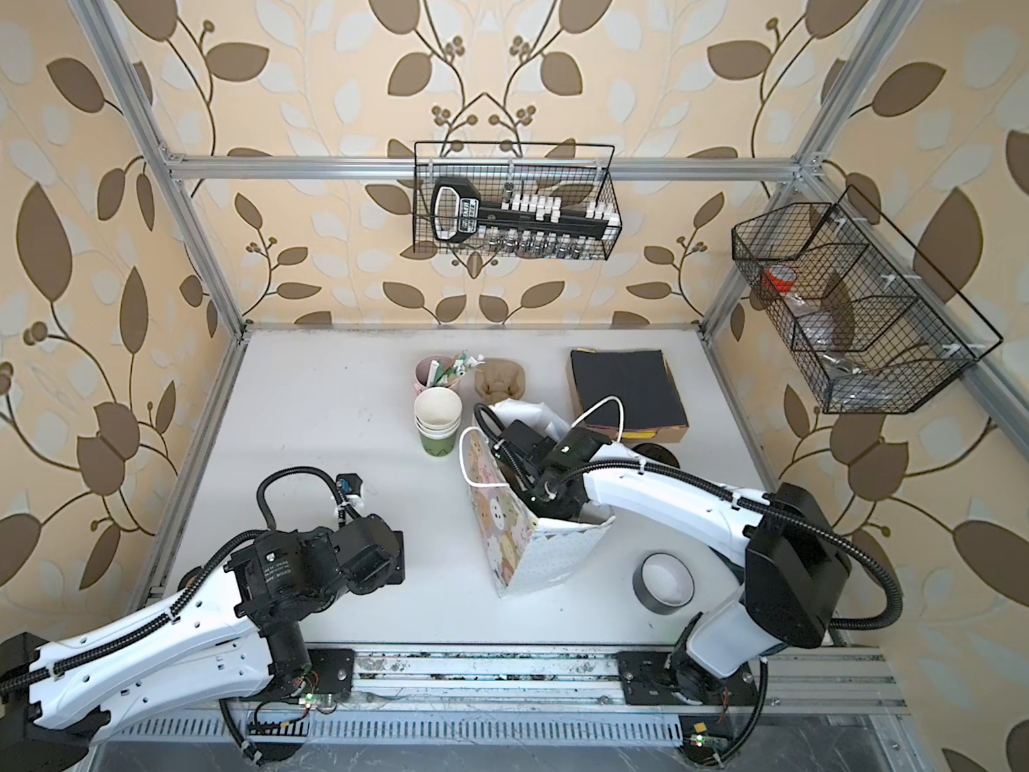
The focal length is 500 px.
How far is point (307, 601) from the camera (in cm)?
49.7
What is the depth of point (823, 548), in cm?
46.1
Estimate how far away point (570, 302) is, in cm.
120.6
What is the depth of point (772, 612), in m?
0.459
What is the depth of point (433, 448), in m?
0.967
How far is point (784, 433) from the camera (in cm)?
99.6
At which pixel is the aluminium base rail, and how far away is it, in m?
(599, 671), 0.769 m
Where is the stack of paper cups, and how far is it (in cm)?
(437, 413), 96.7 cm
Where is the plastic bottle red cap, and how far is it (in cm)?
(809, 311), 70.3 cm
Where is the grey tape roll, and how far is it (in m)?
(641, 594), 0.808 m
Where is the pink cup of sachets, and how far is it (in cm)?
(431, 370), 90.0 cm
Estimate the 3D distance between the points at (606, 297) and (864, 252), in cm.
50.2
